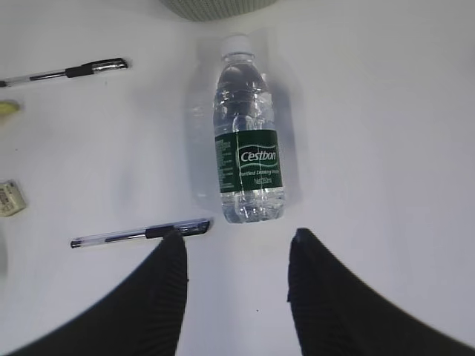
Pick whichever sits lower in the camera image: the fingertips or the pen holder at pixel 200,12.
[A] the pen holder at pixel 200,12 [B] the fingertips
[B] the fingertips
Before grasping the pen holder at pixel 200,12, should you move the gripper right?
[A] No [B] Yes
[A] No
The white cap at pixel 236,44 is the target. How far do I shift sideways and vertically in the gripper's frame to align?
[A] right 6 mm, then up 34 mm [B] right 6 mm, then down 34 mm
[A] right 6 mm, then up 34 mm
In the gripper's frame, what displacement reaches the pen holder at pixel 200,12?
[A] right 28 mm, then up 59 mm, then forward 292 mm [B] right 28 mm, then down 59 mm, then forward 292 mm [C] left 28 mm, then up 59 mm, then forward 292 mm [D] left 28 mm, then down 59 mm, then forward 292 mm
[C] left 28 mm, then up 59 mm, then forward 292 mm
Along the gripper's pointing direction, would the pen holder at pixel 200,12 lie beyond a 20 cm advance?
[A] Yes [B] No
[A] Yes
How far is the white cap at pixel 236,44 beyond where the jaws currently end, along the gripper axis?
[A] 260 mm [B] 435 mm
[A] 260 mm
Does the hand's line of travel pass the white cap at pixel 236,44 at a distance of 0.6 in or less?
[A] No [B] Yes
[A] No
